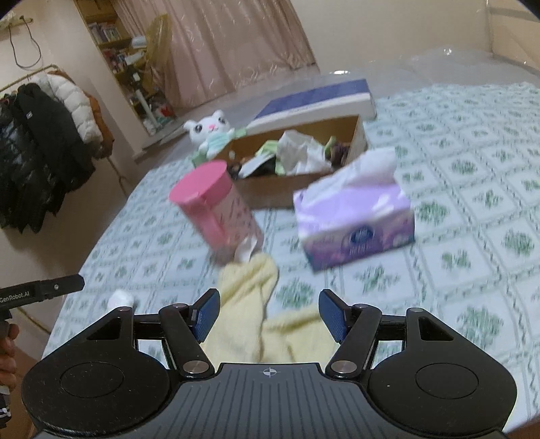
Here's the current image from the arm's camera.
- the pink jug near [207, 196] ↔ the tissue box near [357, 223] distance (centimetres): 18.1
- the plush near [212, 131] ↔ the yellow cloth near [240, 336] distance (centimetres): 58.3
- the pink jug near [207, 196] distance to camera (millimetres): 304
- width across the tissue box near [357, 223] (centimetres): 8.4
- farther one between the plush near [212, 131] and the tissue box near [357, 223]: plush
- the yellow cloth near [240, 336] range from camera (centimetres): 23.7
